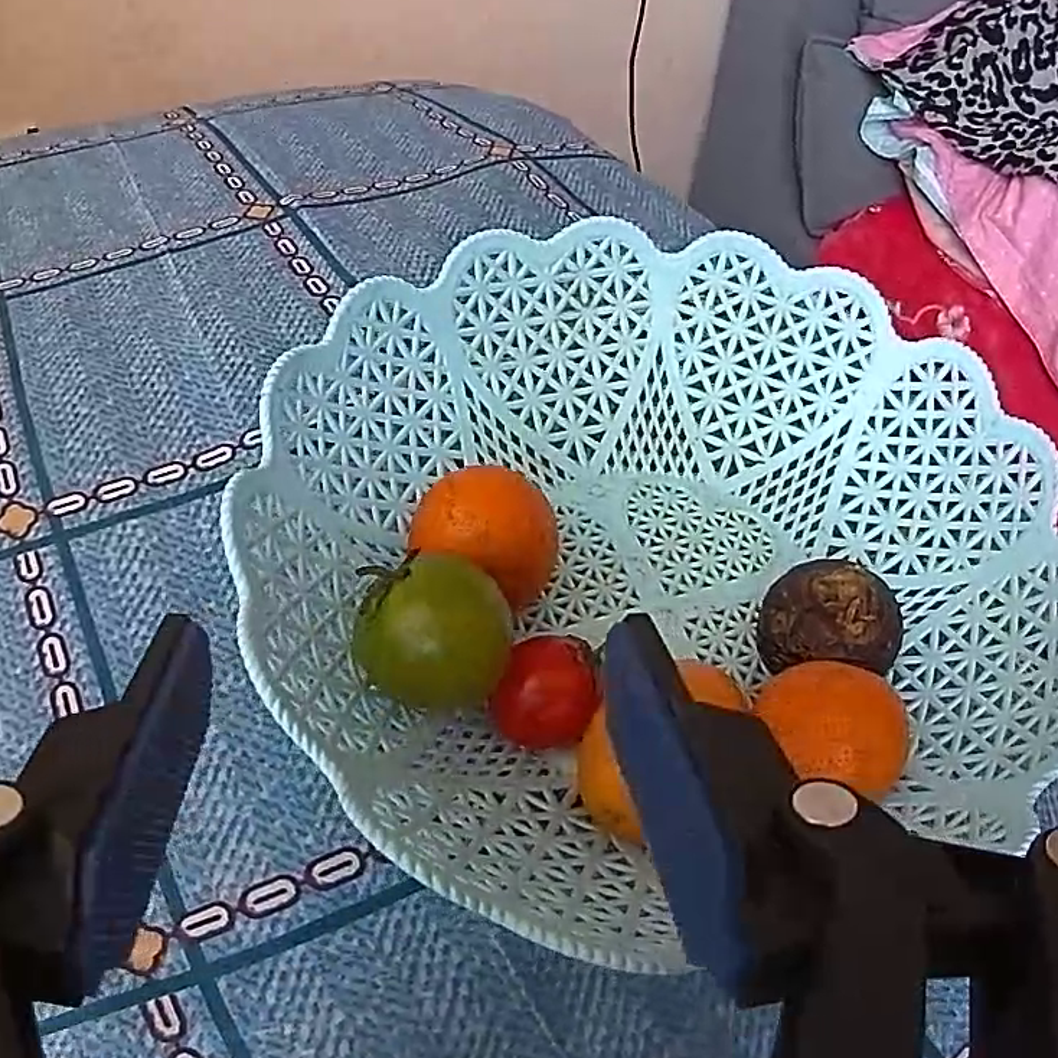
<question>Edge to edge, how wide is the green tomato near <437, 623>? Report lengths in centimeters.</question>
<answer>About 3.5 centimeters, judging by the image.</answer>
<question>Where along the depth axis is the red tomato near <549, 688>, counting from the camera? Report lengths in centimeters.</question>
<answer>Roughly 19.5 centimeters.</answer>
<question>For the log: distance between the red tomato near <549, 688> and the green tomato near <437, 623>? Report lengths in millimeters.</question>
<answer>It's about 32 millimeters.</answer>
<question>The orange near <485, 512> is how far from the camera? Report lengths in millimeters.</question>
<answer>215 millimeters or so.</answer>
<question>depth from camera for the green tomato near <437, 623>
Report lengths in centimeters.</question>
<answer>The green tomato near <437, 623> sits about 18.8 centimeters away.</answer>
